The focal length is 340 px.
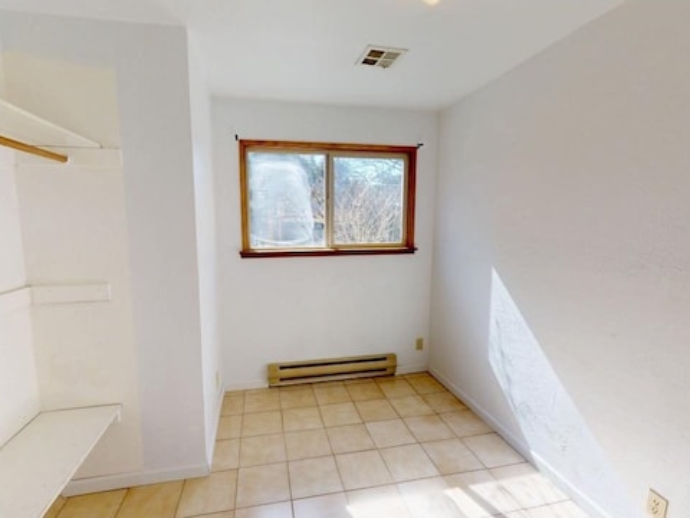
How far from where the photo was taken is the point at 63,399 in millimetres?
1576

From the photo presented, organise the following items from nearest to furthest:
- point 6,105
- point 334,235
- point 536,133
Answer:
point 6,105 < point 536,133 < point 334,235

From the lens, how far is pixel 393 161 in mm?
2889

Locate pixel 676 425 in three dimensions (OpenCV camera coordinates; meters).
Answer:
(1.20, 0.61, 1.32)

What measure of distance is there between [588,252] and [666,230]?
31cm

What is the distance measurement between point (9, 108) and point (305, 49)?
1309mm

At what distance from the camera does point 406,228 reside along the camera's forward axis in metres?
2.94

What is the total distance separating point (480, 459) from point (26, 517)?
2060 millimetres

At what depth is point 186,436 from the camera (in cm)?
174

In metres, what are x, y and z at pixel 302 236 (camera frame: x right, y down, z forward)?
(-0.35, -0.18, 2.75)

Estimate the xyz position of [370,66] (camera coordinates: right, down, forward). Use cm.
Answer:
(14, -112, 201)

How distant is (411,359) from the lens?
306 cm

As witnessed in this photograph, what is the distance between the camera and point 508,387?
214 cm

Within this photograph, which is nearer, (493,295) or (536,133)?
(536,133)

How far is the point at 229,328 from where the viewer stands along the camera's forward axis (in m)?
2.63

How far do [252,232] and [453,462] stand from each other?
2025mm

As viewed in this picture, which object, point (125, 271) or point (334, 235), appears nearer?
point (125, 271)

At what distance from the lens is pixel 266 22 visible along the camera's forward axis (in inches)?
61.2

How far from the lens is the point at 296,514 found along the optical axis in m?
1.59

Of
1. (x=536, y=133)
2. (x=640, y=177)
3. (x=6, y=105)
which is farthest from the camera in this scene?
(x=536, y=133)

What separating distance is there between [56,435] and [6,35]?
1.74 meters

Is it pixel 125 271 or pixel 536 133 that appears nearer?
pixel 125 271

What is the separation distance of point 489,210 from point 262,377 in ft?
6.86
